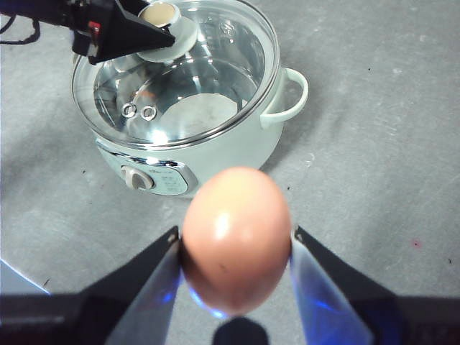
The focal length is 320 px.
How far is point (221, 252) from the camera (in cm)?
10.6
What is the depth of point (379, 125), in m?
0.458
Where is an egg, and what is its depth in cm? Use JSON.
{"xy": [236, 241], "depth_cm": 10.6}
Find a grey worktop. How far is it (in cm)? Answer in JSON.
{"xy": [374, 144], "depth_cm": 44.4}
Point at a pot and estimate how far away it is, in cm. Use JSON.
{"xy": [193, 144], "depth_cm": 31.9}
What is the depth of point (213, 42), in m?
0.439
